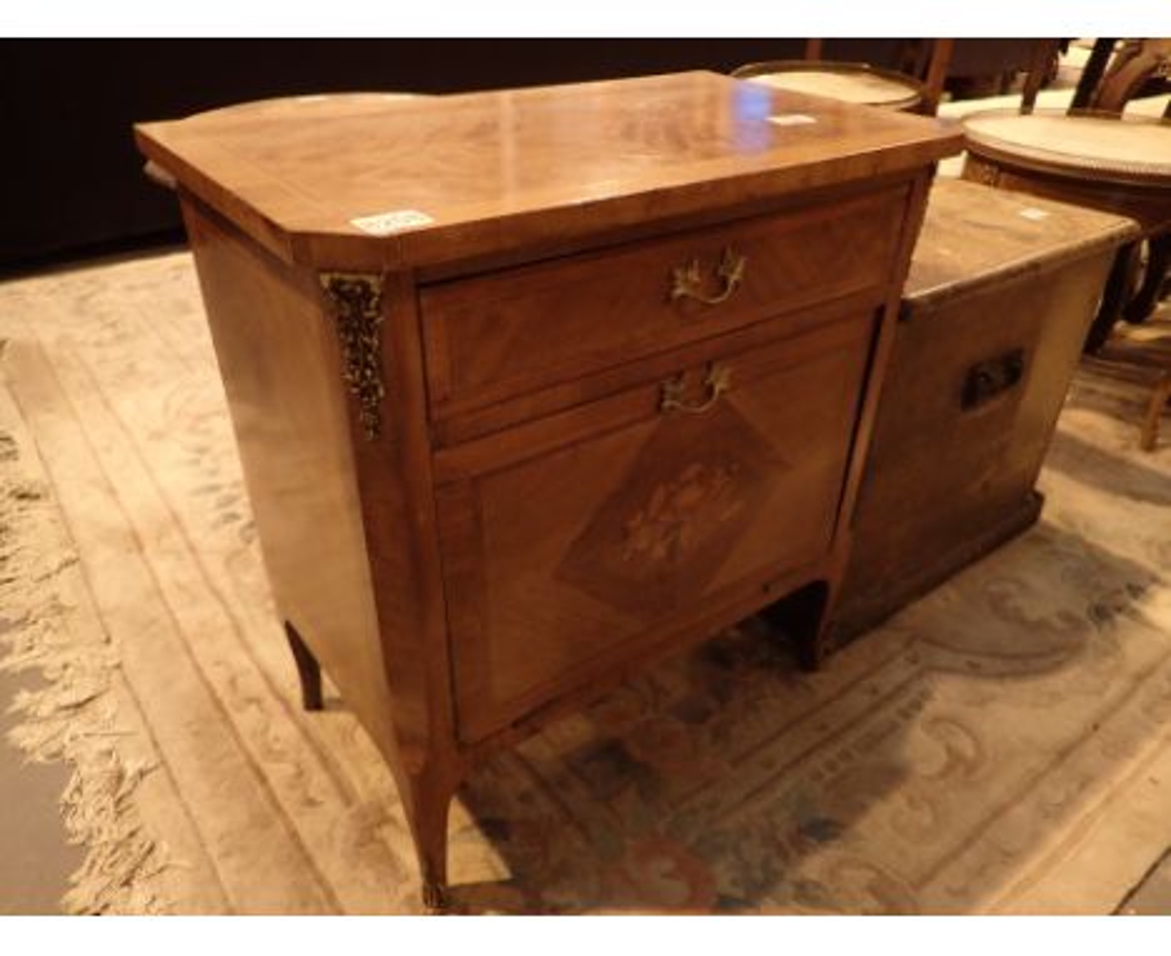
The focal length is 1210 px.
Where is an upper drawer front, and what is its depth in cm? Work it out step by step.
Pixel: (646, 299)
Edges: (431, 354), (897, 228)
Apparent size = √((897 - 431)² + (354 - 228)²) = 483 px
True size ≈ 44.0 cm
Distance from the camera = focal length · true size / apparent size = 1210 · 44.0 / 483 = 110.2 cm
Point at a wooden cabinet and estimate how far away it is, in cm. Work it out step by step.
Pixel: (544, 381)
Edges: (266, 561), (934, 126)
Apparent size = √((934 - 266)² + (561 - 126)²) = 797 px
True size ≈ 76.7 cm
Distance from the camera = focal length · true size / apparent size = 1210 · 76.7 / 797 = 116.4 cm
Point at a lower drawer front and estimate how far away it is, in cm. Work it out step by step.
Pixel: (639, 516)
Edges: (454, 636), (869, 341)
Apparent size = √((869 - 454)² + (636 - 341)²) = 509 px
True size ≈ 52.9 cm
Distance from the camera = focal length · true size / apparent size = 1210 · 52.9 / 509 = 125.8 cm
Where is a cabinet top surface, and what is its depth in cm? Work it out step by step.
Pixel: (519, 163)
Edges: (158, 163), (954, 133)
Apparent size = √((954 - 158)² + (163 - 133)²) = 797 px
True size ≈ 73.4 cm
Distance from the camera = focal length · true size / apparent size = 1210 · 73.4 / 797 = 111.4 cm
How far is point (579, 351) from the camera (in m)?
1.095
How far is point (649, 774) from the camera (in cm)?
151.2
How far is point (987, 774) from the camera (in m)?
1.520
